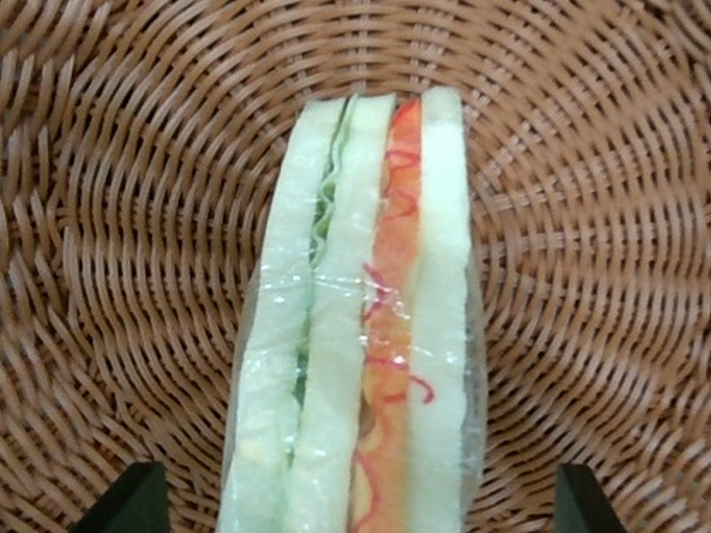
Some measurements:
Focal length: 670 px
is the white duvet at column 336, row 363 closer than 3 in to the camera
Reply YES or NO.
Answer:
No white duvet in view
Locate the sandwich with one point.
Answer:
column 360, row 391
quick q: the spot at column 225, row 408 under 4 in from the cam? Reply YES or NO.
Answer:
NO
In this picture, how far from the camera is the spot at column 480, row 96?
Answer:
7.9 in
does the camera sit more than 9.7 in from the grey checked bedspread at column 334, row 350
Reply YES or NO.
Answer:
Can't see any grey checked bedspread
